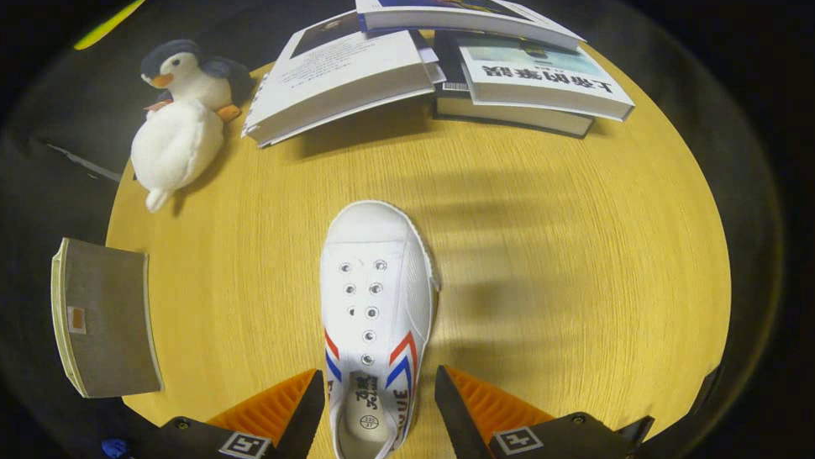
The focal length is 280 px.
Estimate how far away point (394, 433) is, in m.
0.157
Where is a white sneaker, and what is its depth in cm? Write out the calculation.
Pixel: (379, 282)
Opposite edges: (325, 339), (428, 335)
Size in pixels = √((428 - 325)² + (339 - 335)²) = 103 px
Real size ≈ 7.4 cm
Depth = focal length × real size / size in pixels = 280 × 7.4 / 103 = 20.1 cm
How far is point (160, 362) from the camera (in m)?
0.314
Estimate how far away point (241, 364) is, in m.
0.268
